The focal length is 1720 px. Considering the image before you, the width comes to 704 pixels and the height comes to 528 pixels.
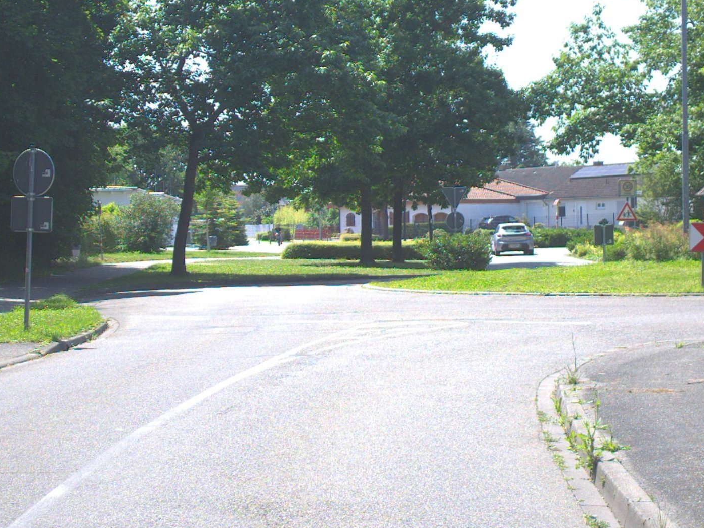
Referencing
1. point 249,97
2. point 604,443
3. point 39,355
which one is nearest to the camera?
point 604,443

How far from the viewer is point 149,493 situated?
9.81 metres

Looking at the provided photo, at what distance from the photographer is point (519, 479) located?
10.5 m

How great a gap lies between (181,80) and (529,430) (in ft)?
102

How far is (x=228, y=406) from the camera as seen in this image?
1437cm

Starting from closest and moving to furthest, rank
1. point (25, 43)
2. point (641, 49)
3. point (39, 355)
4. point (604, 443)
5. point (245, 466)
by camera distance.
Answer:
point (604, 443), point (245, 466), point (39, 355), point (25, 43), point (641, 49)

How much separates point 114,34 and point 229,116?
3.94m

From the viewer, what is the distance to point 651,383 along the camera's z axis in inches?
593

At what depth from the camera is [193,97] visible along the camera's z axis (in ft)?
139

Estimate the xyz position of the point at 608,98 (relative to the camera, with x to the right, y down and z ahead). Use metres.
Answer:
(8.50, -5.47, 57.41)

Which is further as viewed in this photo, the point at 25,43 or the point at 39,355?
the point at 25,43

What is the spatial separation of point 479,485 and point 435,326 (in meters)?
14.0

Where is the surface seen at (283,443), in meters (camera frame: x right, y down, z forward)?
(-0.48, 1.25, 12.02)

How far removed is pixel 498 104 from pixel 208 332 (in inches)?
1376

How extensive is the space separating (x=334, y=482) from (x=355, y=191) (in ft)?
161

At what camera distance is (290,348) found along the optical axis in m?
20.7

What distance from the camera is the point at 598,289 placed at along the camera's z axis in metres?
31.4

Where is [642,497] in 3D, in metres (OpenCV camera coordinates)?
(1.54, 1.23, 9.17)

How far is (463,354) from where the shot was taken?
1973 cm

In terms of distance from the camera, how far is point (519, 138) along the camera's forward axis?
59.0m

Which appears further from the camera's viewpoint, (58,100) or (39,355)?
(58,100)

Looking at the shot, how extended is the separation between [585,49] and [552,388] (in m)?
44.2

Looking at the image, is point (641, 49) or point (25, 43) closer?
point (25, 43)
